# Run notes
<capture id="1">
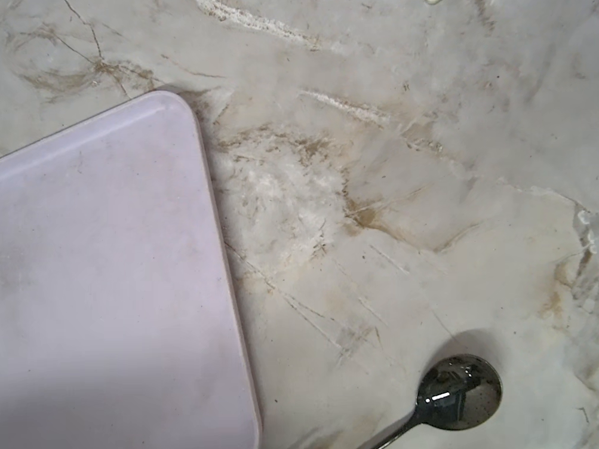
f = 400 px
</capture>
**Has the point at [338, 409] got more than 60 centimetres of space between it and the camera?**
No

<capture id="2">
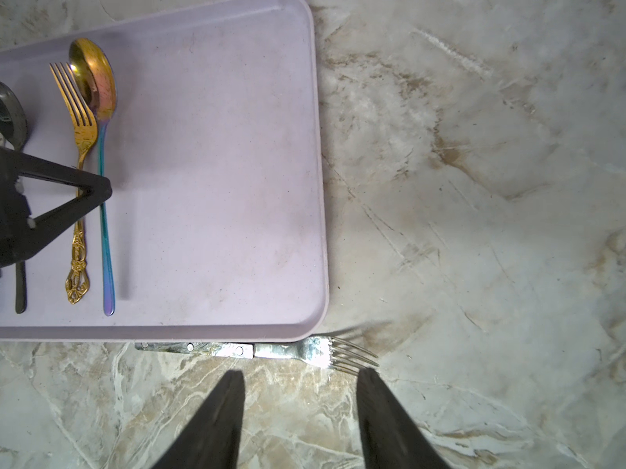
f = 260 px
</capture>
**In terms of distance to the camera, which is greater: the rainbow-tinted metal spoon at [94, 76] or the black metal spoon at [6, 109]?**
The black metal spoon

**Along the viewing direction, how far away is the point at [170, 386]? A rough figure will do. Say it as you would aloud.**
Twenty-four centimetres

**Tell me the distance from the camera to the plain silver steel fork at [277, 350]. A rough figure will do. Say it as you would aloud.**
Twenty-two centimetres

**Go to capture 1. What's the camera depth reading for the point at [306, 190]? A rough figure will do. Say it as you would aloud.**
Twenty-eight centimetres

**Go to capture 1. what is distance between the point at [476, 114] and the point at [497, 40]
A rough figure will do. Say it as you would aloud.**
Five centimetres

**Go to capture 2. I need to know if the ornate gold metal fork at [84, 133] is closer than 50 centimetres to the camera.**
Yes

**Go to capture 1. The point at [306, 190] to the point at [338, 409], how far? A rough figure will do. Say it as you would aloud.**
Fourteen centimetres

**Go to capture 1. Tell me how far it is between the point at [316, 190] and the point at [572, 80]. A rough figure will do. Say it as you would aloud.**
Seventeen centimetres

